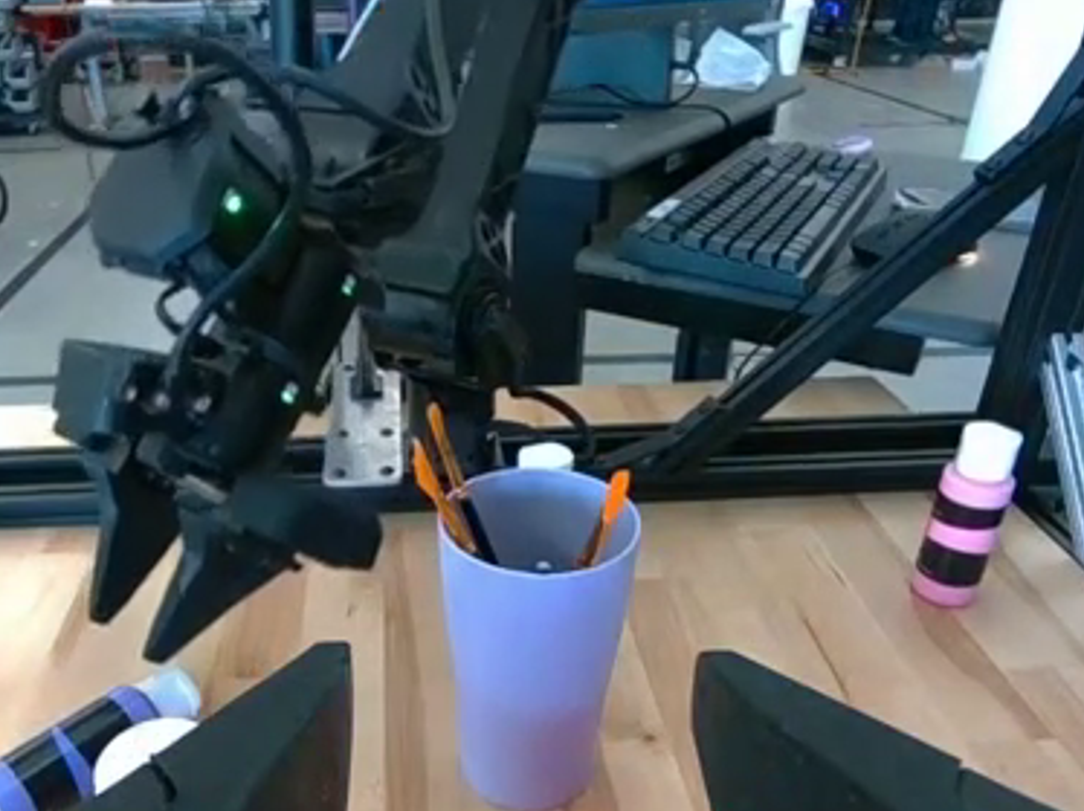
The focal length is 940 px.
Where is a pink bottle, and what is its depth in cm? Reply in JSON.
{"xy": [969, 514], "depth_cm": 48.2}
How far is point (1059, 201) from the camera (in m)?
0.52
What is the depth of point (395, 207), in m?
0.43
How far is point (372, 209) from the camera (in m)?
0.42
